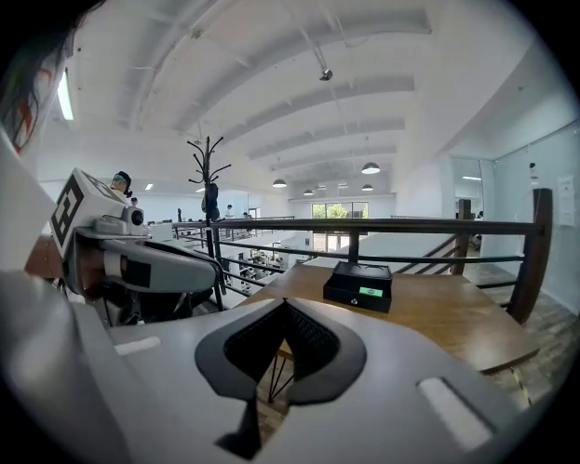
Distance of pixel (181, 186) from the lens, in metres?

3.774

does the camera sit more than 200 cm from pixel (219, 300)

no

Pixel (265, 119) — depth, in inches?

119.0

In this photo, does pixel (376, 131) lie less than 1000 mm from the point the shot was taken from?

no

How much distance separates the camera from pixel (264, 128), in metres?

3.415

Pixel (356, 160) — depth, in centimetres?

460.5

